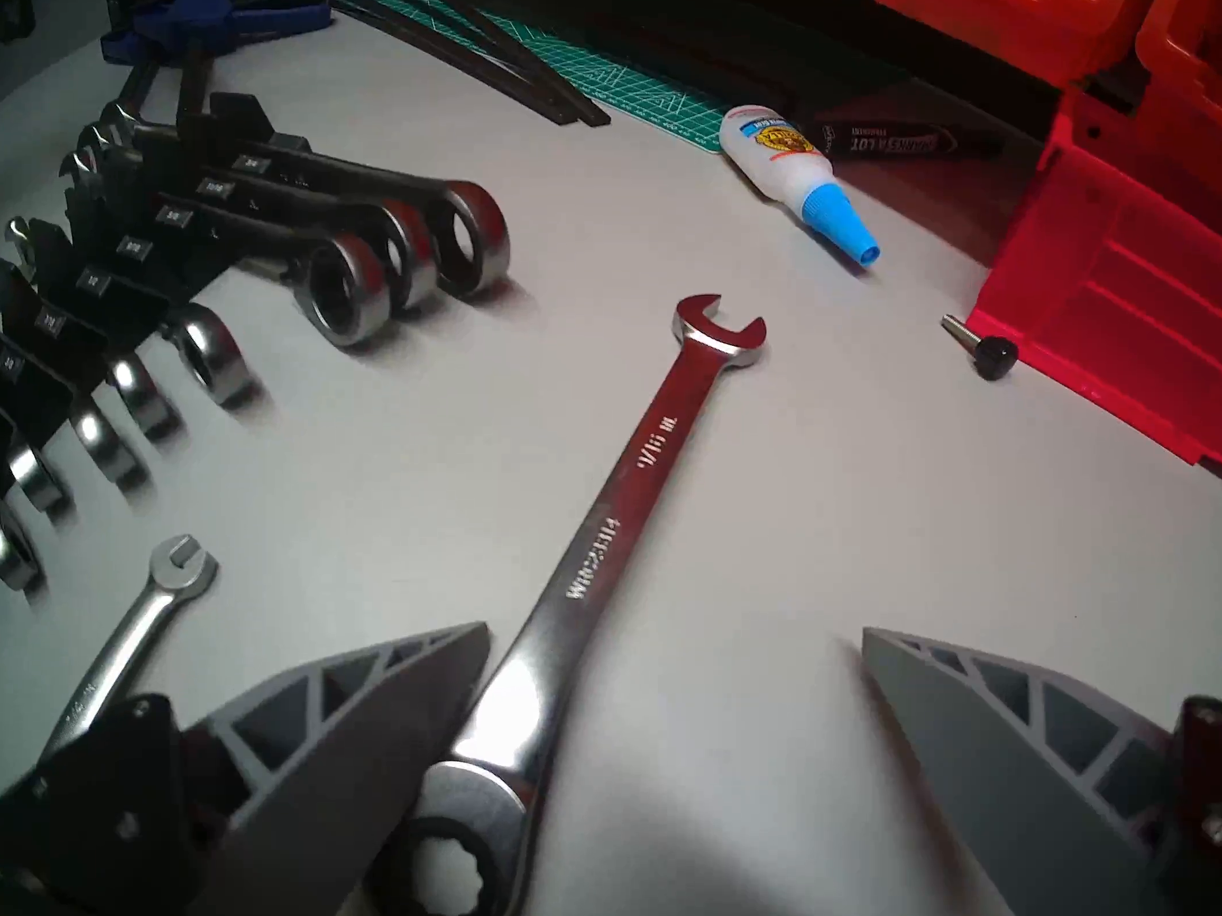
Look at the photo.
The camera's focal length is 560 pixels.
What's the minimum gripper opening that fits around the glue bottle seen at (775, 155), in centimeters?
about 2.7 cm

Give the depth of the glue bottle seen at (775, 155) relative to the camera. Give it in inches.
about 8.9 in

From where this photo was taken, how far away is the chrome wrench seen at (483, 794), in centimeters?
about 9.1 cm

